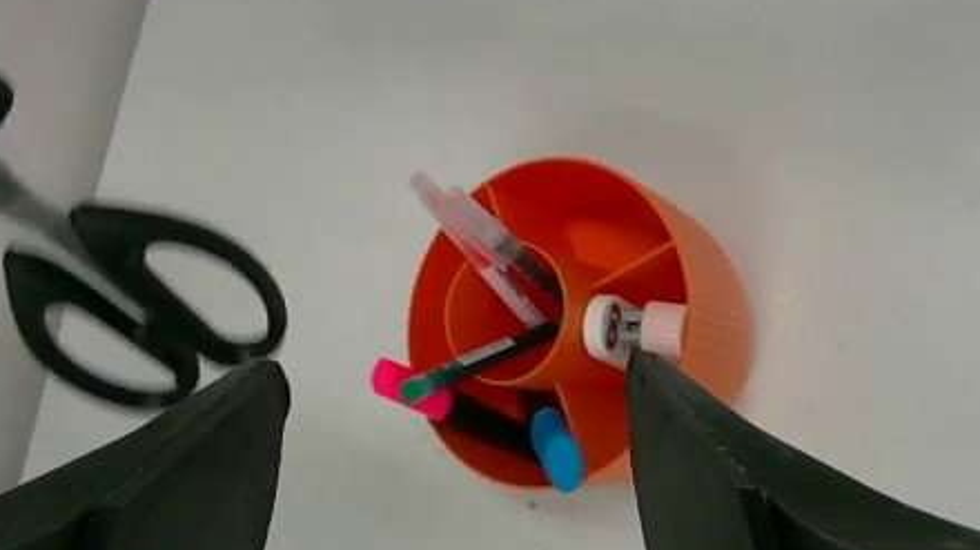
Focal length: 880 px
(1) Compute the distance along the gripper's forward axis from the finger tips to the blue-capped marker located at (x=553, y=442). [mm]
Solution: 89
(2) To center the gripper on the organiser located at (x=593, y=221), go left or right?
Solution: right
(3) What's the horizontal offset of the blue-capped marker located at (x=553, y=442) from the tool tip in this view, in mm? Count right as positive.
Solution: 33
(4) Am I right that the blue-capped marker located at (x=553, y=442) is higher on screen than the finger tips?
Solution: no
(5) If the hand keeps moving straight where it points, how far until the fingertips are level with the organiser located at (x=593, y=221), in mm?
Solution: 222
